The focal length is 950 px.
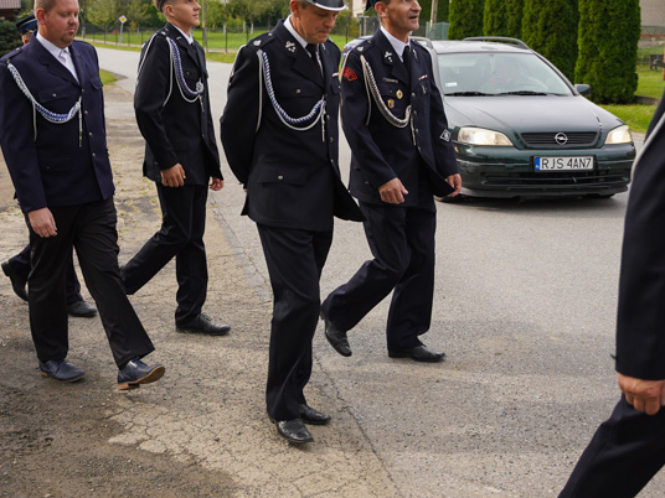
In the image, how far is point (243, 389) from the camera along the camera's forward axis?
190 inches

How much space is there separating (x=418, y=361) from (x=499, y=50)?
6518mm

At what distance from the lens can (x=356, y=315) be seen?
527 centimetres

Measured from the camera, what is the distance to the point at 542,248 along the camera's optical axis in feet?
26.2

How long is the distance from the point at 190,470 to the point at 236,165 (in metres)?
1.46

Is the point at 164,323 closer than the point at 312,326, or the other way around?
the point at 312,326

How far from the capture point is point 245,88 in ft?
14.2

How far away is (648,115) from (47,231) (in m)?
16.5

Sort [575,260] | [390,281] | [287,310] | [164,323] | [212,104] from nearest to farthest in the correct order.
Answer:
[287,310], [390,281], [164,323], [575,260], [212,104]

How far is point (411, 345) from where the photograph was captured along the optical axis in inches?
208

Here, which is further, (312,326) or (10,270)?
(10,270)

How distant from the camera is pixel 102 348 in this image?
5441 mm

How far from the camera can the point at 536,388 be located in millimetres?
4824

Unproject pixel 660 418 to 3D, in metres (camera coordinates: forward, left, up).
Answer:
(2.69, -0.90, -0.47)

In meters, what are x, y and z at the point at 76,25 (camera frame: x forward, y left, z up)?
(4.68, 1.29, 1.13)

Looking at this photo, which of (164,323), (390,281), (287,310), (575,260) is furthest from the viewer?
(575,260)

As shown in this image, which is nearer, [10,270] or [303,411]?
[303,411]

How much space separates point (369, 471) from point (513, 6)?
25.6 metres

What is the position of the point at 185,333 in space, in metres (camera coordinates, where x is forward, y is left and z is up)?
(5.74, 0.89, -0.52)

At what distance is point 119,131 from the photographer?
17.5 m

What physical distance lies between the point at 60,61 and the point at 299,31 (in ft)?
4.19

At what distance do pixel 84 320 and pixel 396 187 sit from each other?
7.85 ft

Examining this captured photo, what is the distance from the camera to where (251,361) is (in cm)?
524
